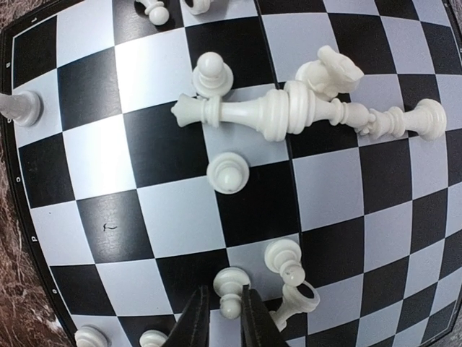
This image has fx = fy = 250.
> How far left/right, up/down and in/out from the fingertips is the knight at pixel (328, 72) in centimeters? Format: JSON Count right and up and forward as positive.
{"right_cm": 3.4, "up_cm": 8.6, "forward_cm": 1.7}
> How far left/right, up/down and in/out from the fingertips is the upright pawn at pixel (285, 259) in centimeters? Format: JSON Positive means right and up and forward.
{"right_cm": 2.4, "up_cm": 1.7, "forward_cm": 0.7}
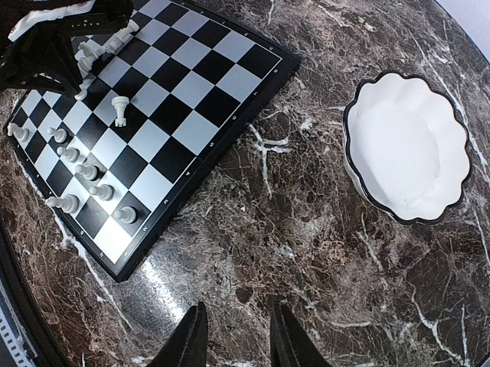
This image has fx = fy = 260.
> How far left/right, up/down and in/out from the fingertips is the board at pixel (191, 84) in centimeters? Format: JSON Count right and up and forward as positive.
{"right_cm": -4.6, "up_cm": 7.1, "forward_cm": 19.6}
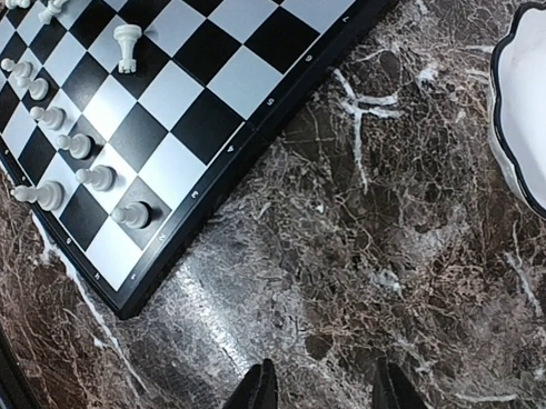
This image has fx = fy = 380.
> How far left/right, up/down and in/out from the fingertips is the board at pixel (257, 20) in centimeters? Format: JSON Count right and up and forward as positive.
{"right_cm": -3.9, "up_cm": 8.6, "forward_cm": 16.3}
